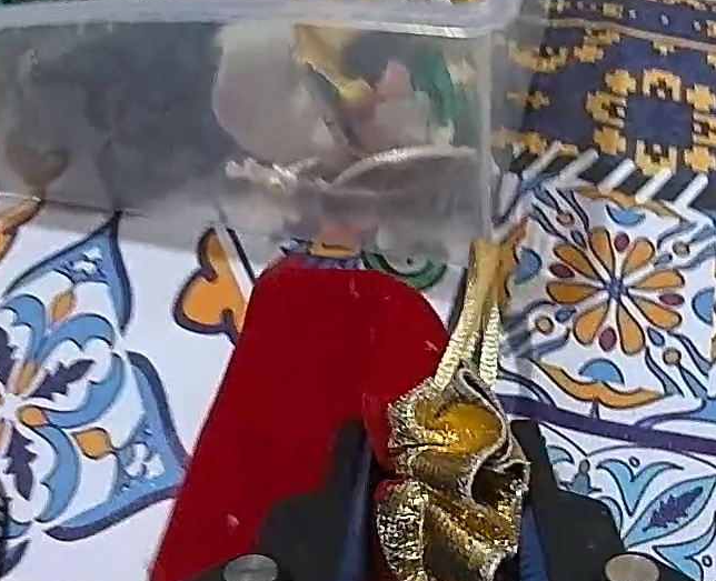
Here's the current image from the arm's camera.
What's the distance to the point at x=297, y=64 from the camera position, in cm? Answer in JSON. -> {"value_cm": 11.8}
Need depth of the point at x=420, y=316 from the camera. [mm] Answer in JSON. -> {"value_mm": 129}
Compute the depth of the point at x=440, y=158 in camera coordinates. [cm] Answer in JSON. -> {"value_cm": 13.0}
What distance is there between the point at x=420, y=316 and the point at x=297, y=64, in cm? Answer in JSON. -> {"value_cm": 5.2}
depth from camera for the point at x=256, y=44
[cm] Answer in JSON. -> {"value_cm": 11.5}
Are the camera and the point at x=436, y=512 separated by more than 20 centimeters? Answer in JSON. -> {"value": false}
